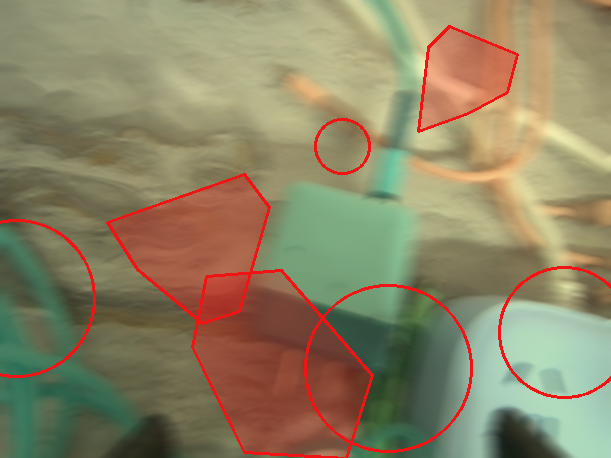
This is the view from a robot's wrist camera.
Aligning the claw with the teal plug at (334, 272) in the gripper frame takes 0.2 cm right and 3.0 cm up.
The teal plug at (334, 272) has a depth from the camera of 10.3 cm.
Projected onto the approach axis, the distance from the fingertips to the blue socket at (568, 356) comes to 2.5 cm.
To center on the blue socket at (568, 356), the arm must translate right.
